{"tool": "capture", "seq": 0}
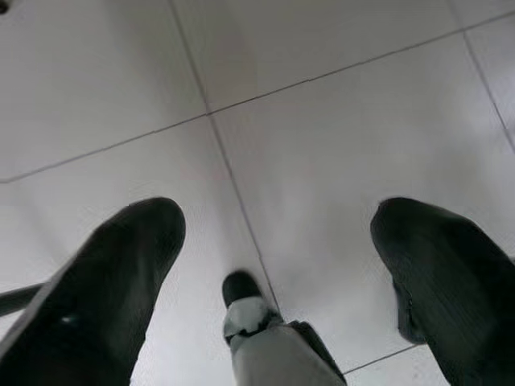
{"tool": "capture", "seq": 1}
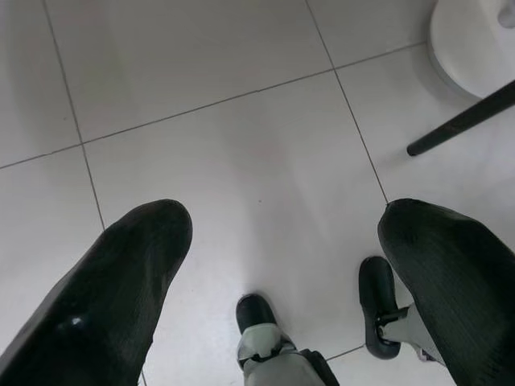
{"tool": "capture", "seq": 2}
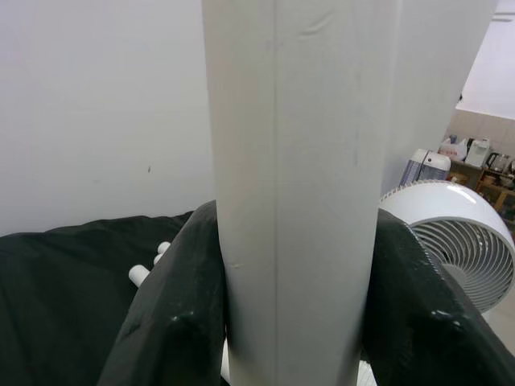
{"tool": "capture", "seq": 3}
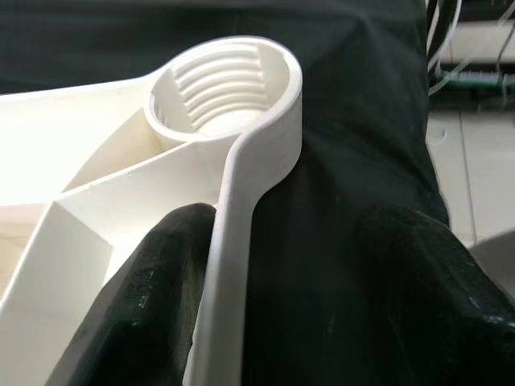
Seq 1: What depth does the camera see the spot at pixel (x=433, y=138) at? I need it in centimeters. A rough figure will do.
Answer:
65
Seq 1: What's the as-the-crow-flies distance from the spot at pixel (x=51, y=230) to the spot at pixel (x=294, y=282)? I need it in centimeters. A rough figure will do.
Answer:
49
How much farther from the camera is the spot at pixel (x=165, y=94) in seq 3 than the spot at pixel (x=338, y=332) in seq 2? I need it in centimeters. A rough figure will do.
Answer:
6
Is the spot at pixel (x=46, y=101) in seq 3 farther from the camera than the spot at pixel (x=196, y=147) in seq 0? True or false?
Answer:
false
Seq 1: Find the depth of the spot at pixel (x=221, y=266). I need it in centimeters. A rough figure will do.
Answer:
65
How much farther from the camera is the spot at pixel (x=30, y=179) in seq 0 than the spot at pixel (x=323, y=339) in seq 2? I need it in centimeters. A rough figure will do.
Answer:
57
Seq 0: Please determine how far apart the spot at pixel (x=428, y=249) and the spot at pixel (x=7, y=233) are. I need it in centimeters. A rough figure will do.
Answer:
76
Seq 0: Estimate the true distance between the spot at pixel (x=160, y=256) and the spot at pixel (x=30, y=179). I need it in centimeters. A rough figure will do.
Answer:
70
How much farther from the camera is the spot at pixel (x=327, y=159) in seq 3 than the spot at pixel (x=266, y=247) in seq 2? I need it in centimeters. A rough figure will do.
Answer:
6
